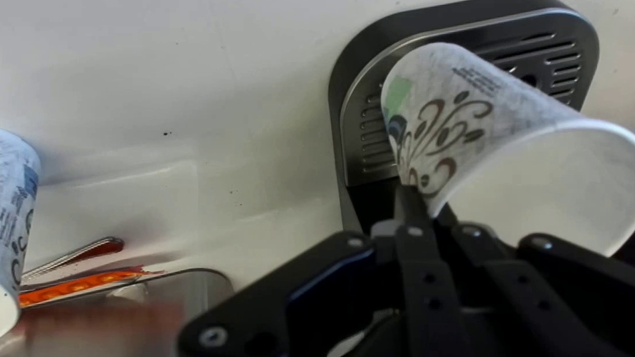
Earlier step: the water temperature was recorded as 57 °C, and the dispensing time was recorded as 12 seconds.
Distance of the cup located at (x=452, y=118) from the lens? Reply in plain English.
Its depth is about 6.3 inches.
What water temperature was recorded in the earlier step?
The recorded water temperature was 57 °C.
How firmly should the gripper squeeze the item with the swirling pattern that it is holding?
It should squeeze only gently, so that the thin wall is not crushed.
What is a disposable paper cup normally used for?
Holding drinks
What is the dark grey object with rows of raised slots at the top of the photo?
It appears to be a drip tray.
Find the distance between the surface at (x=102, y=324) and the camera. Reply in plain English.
The surface at (x=102, y=324) sits about 16.1 inches away.
